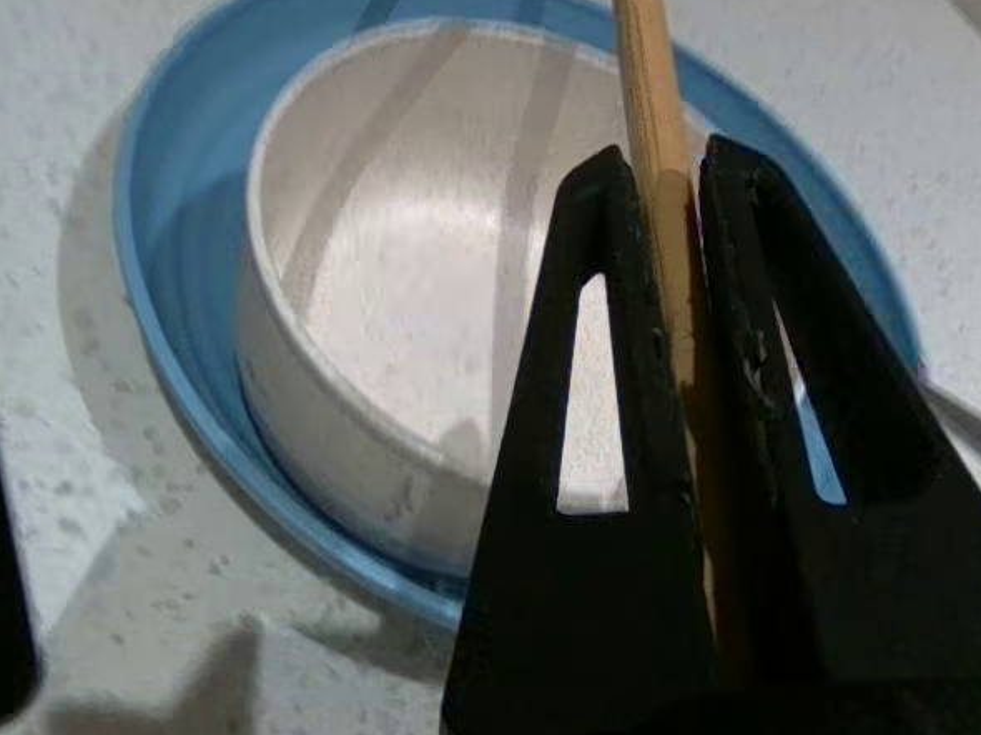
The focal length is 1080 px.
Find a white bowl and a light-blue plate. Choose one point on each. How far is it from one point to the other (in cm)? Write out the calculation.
White bowl: pixel (433, 127), depth ≈ 24.3 cm
Light-blue plate: pixel (210, 90), depth ≈ 25.3 cm
Gap across the image ≈ 5.5 cm
Depth gap = 25.3 - 24.3 = 1.0 cm
Total distance = sqrt(gap across the image^2 + depth gap^2) = sqrt(5.5^2 + 1.0^2) = 5.6 cm
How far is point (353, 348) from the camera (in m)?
0.229
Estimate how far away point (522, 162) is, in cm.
25.6
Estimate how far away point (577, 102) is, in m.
0.248
